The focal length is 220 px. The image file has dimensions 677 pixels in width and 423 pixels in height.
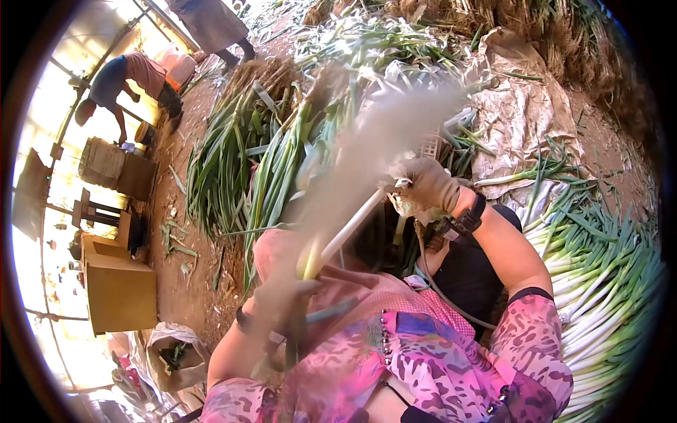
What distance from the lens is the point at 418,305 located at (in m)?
0.422

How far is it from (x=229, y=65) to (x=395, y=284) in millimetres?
2520

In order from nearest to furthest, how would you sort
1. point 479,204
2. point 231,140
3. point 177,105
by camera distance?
1. point 479,204
2. point 231,140
3. point 177,105

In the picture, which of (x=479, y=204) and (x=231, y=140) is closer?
(x=479, y=204)

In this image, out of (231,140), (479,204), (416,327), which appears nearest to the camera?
(479,204)

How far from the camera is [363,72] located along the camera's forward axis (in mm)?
737

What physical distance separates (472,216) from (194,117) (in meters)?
2.362

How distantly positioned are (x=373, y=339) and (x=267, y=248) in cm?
33.6

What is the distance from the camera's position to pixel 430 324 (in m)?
0.345

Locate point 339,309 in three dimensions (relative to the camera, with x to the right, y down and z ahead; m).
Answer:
(-0.009, 0.218, 0.460)

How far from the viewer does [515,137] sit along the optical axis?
831mm

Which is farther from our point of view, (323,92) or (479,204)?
(323,92)

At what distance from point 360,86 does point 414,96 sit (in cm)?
32.9

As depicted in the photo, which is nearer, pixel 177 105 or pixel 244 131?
pixel 244 131

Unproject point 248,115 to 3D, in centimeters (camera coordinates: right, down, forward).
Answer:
(-40.5, -42.1, 79.9)

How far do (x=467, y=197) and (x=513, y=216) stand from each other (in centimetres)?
23.7

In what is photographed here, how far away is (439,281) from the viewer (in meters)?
0.474

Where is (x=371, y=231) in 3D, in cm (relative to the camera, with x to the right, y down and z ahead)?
(11.1, 7.3, 85.2)

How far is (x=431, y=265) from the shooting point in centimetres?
64.0

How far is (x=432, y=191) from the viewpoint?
32.5cm

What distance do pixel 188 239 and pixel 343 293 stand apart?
1.324 m

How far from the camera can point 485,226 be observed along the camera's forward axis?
0.289 m

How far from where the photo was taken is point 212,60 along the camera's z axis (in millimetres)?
2148
